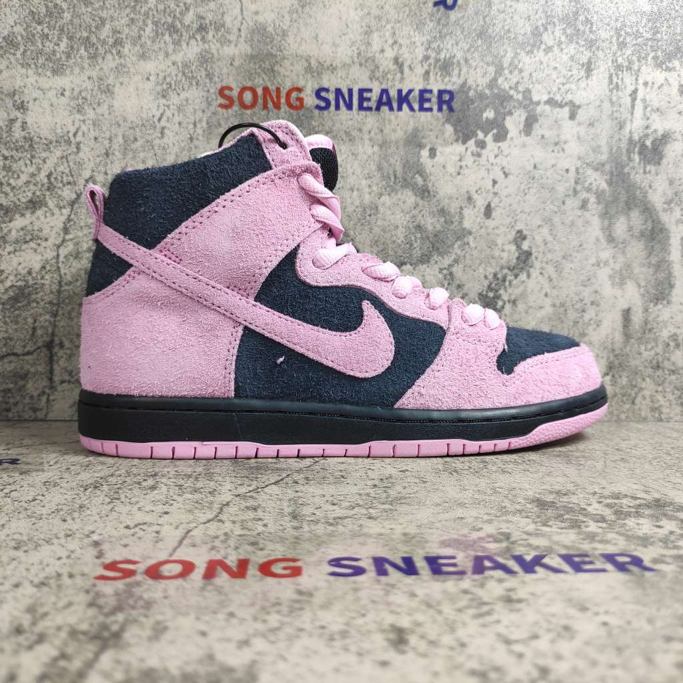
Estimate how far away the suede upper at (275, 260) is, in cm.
36.8
